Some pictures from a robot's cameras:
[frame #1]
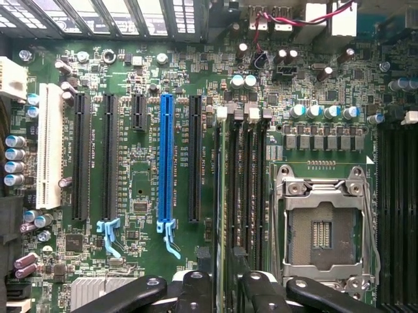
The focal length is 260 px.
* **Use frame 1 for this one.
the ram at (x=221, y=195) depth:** 0.16 m.
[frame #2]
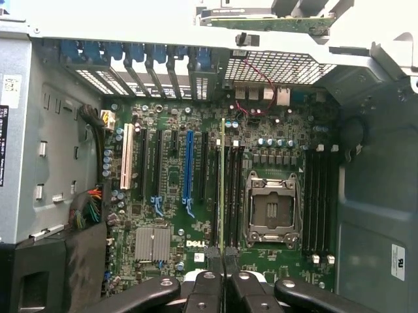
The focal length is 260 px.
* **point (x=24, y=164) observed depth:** 0.20 m.
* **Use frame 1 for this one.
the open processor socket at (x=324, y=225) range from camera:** 0.19 m.
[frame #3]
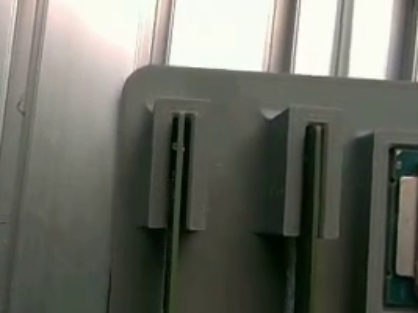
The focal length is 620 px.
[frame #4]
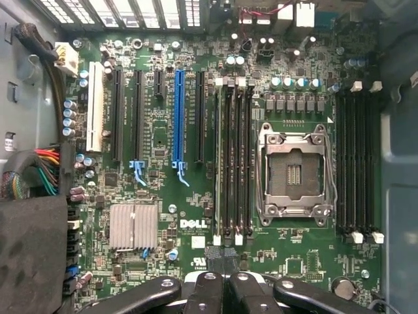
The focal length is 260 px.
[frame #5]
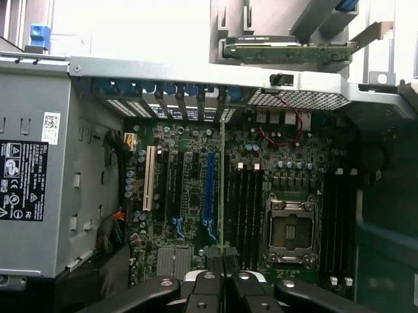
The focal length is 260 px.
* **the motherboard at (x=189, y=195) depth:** 0.35 m.
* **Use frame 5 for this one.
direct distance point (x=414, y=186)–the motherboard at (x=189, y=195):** 0.26 m.
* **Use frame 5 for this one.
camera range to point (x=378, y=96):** 0.23 m.
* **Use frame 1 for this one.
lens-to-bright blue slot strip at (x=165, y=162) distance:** 0.18 m.
